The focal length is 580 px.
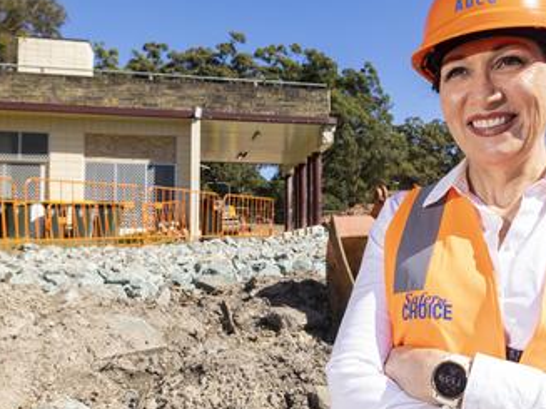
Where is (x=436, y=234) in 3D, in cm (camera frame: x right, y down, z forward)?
(44, 8, 153)

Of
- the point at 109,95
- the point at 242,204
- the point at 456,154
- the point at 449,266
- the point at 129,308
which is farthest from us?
the point at 456,154

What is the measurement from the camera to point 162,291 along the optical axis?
21.0 ft

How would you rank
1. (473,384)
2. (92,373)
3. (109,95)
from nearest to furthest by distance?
1. (473,384)
2. (92,373)
3. (109,95)

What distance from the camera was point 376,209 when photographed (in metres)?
5.13

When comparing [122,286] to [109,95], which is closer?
[122,286]

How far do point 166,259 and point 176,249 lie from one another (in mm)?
2561

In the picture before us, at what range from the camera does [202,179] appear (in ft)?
123

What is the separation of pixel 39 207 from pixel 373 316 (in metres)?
13.4

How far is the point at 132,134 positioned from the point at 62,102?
207 cm

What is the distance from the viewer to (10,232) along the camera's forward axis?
496 inches

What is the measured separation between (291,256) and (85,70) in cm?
1302

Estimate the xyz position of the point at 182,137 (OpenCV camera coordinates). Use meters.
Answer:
(-2.64, -1.96, 17.08)

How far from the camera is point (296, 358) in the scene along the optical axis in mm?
4430

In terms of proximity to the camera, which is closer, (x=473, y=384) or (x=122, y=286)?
(x=473, y=384)

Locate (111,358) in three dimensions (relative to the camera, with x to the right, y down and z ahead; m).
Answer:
(-1.34, 1.28, 4.82)

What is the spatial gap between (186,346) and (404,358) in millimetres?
3934

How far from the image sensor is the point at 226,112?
16.7m

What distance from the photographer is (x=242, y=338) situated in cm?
510

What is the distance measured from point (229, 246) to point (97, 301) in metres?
6.07

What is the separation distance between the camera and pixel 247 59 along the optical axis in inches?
1528

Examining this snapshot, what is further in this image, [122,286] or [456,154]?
[456,154]

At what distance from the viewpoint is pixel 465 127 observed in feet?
5.12
